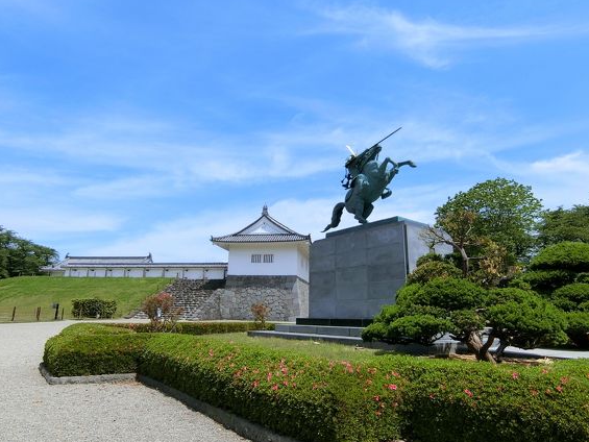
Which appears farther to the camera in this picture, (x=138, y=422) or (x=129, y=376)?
(x=129, y=376)

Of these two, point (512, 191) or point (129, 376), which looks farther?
point (512, 191)

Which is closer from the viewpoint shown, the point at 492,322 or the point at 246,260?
the point at 492,322

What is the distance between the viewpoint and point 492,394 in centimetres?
362

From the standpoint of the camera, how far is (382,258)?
11.4m

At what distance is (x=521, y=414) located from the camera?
10.9 ft

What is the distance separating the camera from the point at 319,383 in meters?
4.24

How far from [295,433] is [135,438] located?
2.13m

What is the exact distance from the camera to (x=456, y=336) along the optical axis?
660cm

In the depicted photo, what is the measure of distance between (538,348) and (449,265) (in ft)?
16.1

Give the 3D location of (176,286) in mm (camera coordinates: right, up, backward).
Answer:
(-10299, -5733, -35817)

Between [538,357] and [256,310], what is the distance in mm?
15262

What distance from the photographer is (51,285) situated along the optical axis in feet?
124

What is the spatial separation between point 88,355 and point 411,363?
6.93 metres

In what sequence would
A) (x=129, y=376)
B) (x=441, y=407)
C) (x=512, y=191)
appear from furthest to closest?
(x=512, y=191)
(x=129, y=376)
(x=441, y=407)

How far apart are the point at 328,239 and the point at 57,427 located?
9375 millimetres

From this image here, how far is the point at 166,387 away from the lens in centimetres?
755

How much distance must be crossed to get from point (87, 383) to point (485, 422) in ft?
25.5

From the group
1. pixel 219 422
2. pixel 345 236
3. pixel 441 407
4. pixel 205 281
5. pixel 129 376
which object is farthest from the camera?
pixel 205 281

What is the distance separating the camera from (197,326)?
63.1ft

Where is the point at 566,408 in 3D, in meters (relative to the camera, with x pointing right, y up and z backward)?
(2.13, -1.47, -3.13)

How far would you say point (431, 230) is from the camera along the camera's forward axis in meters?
8.82

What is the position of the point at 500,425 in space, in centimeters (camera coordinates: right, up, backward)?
(176, -175, -342)
